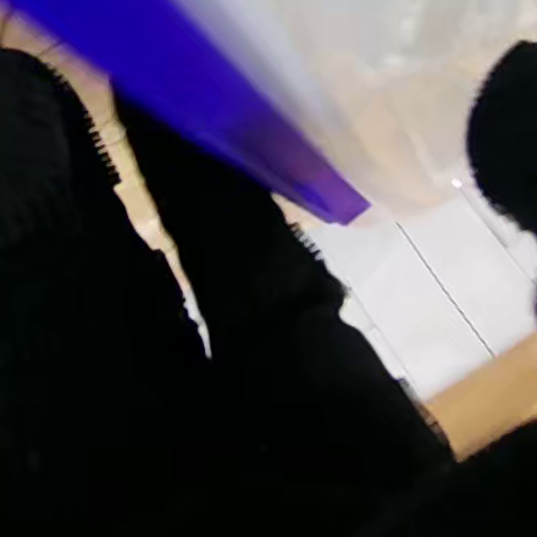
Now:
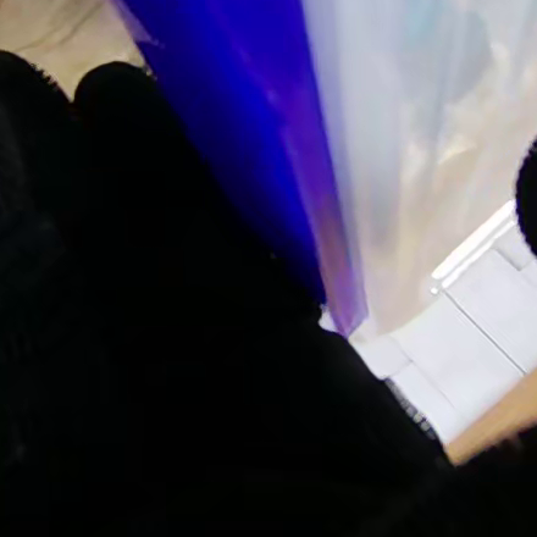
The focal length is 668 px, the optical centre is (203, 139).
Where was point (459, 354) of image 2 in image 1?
[427, 326]
